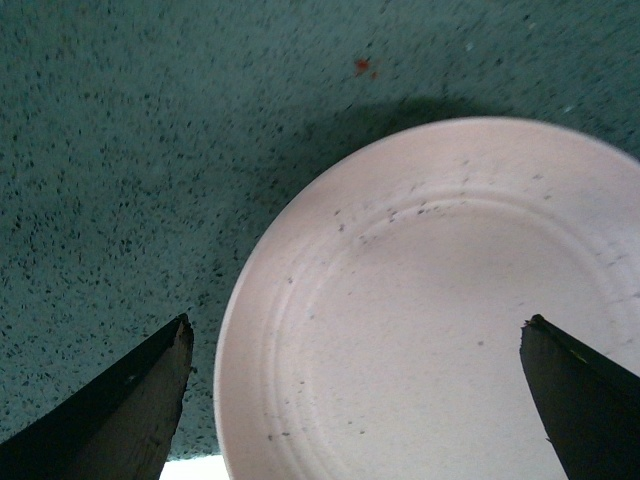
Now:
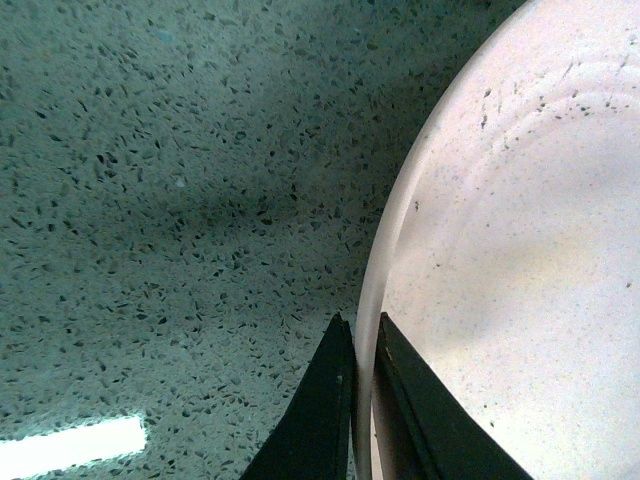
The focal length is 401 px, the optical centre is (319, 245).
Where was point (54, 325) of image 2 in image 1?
[95, 339]
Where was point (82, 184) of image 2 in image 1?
[111, 257]
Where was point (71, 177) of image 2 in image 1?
[106, 253]
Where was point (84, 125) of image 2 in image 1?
[113, 224]
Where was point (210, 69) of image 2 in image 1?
[181, 186]
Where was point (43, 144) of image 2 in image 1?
[92, 236]
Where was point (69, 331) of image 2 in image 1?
[103, 343]
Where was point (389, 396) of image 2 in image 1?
on the gripper
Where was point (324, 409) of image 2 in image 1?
on the gripper
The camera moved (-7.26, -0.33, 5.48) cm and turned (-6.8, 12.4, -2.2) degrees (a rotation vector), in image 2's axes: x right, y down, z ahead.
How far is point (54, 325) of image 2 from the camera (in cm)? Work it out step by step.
Same point in image 1: (95, 339)
Lens distortion: small
Corrected for the turn = (95, 339) rotated by (6.8, -12.4, 2.2) degrees = (-33, 289)
Shift in x = -33 - 54 = -87 px
Pixels from centre = -33 - 319 = -352 px
Depth = (focal length · move right - pixels from centre · move ahead) / shift = (401 · (-7.26) - (-352) · 5.48) / (-87) = (-2911.26 - (-1928.96)) / (-87) = -982.3 / (-87) = 11.3 cm
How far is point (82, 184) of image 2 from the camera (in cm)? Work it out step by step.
Same point in image 1: (111, 257)
Lens distortion: small
Corrected for the turn = (111, 257) rotated by (6.8, -12.4, 2.2) degrees = (-16, 196)
Shift in x = -16 - 82 = -98 px
Pixels from centre = -16 - 319 = -335 px
Depth = (focal length · move right - pixels from centre · move ahead) / shift = (401 · (-7.26) - (-335) · 5.48) / (-98) = (-2911.26 - (-1835.8)) / (-98) = -1075.46 / (-98) = 11.0 cm
